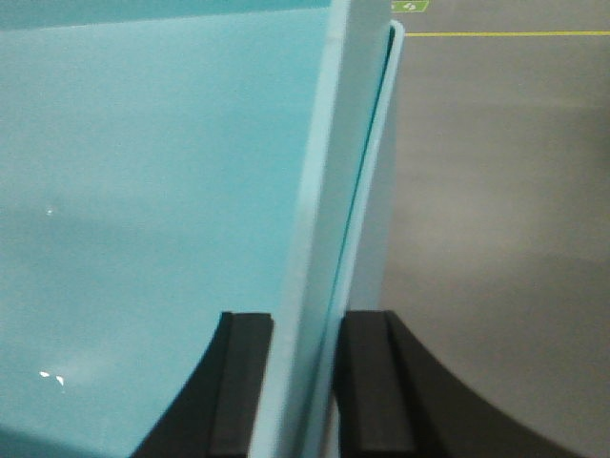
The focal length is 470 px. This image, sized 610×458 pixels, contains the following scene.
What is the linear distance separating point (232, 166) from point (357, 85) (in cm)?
9.9

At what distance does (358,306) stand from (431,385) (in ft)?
0.276

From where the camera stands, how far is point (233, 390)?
0.268ft

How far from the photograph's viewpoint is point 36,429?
8.63 inches

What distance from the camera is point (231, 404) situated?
0.078 meters

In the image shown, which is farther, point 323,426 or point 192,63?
point 192,63

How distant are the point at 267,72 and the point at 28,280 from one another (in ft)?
0.513

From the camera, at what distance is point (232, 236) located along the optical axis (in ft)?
0.710

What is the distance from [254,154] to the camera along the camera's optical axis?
0.707 ft

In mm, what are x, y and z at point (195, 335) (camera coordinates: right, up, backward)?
(-49, -55, -213)

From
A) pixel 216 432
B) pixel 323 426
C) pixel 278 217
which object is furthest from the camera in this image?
pixel 278 217

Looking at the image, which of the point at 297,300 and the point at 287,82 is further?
the point at 287,82

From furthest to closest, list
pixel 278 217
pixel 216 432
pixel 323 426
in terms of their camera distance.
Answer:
pixel 278 217 > pixel 323 426 > pixel 216 432

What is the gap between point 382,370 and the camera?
0.299 feet

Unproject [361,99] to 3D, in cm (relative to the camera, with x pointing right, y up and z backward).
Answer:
(1.7, 3.3, -13.8)

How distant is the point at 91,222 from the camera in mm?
228

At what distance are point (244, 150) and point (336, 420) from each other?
12.9 cm

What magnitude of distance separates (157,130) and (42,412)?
14.2 centimetres

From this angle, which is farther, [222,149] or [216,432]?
[222,149]

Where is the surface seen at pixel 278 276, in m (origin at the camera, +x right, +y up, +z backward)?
(-0.012, -0.028, -0.213)

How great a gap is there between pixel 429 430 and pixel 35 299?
0.721 ft

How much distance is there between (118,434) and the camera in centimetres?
21.3

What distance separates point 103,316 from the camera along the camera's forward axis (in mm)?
221
